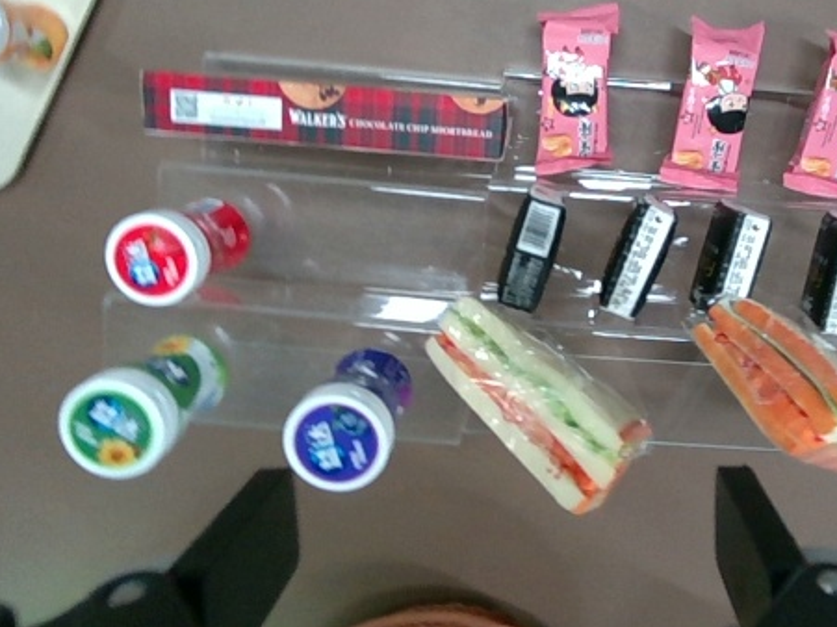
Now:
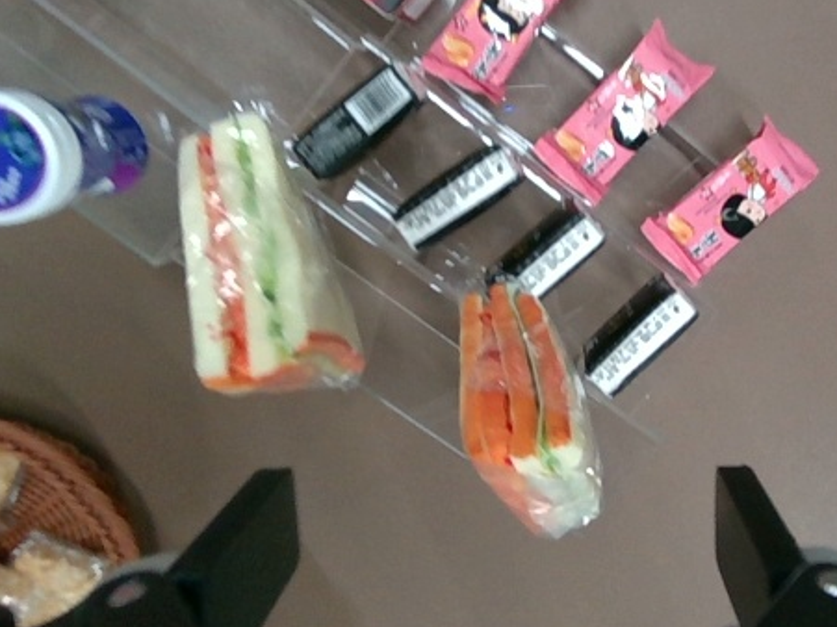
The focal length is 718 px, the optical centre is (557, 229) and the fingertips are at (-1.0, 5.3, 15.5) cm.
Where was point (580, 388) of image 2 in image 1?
[827, 345]
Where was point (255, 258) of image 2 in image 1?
[542, 402]
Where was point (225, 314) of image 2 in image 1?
[550, 455]
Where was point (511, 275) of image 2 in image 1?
[716, 293]
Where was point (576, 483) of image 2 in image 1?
out of view
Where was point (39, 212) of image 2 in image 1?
[385, 458]
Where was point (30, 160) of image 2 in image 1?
[361, 428]
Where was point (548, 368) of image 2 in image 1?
[800, 351]
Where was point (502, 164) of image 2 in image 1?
[657, 215]
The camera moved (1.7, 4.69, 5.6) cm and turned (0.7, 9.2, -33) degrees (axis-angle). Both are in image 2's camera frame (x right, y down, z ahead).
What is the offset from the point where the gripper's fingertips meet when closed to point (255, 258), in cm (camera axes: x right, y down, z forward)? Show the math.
Same point in image 1: (542, 402)
Lens distortion: small
Without the rotation = (542, 402) rotated by (-0.7, -9.2, 33) degrees = (333, 345)
Disparity in y = 345 - 258 = 87 px
Pixels from centre = 345 - 229 = 116 px
Depth = (focal length * move down - pixels from centre * move ahead) / disparity = (718 * 4.69 - 116 * 5.6) / 87 = (3367.42 - 649.6) / 87 = 2717.82 / 87 = 31.2 cm
Right of the camera = (x - centre x) * depth / focal length = (255 - 557) * 31.2 / 718 = -13.1 cm
Down from the camera = (y - centre y) * depth / focal length = (258 - 229) * 31.2 / 718 = 1.3 cm
Offset = (right, down, depth) - fingertips = (-13.1, 1.3, 31.2) - (-1.0, 5.3, 15.5) = (-12.1, -4.0, 15.7) cm
Would closing now pinch that exact spot? no
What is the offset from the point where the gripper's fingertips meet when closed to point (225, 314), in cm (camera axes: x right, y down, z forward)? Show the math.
Same point in image 1: (550, 455)
Lens distortion: small
Without the rotation = (550, 455) rotated by (-0.7, -9.2, 33) degrees = (310, 396)
Disparity in x = 310 - 225 = 85 px
Pixels from centre = 310 - 557 = -247 px
Depth = (focal length * move right - pixels from centre * move ahead) / disparity = (718 * 1.7 - (-247) * 5.6) / 85 = (1220.6 - (-1383.2)) / 85 = 2603.8 / 85 = 30.6 cm
Right of the camera ~ -14.3 cm
Down from the camera ~ 3.7 cm
Offset = (right, down, depth) - fingertips = (-14.3, 3.7, 30.6) - (-1.0, 5.3, 15.5) = (-13.3, -1.6, 15.1) cm
Would closing now pinch that exact spot? no
